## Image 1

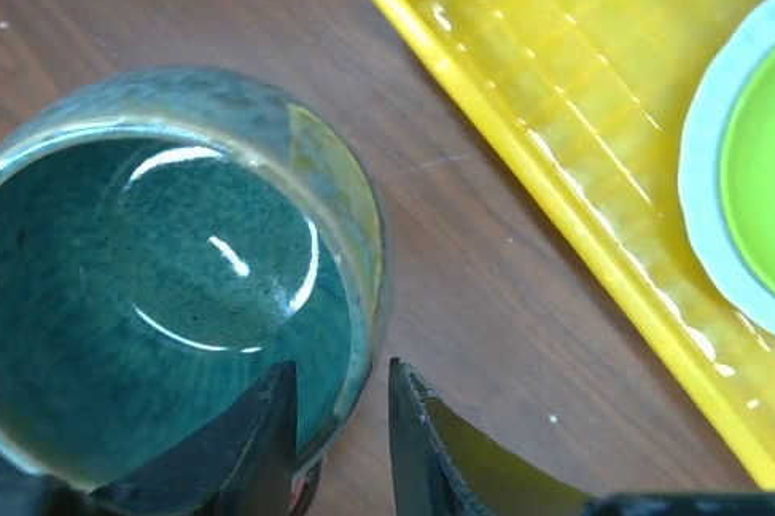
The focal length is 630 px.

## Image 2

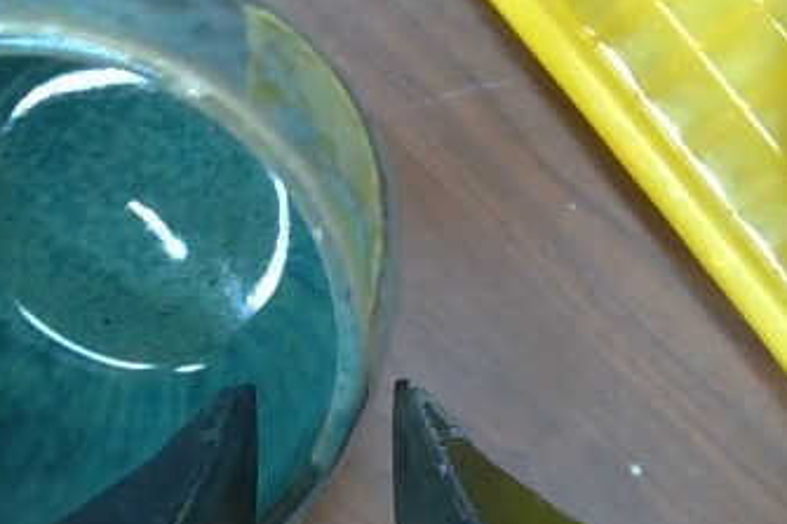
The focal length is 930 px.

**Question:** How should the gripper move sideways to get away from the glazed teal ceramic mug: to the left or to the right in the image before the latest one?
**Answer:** Right.

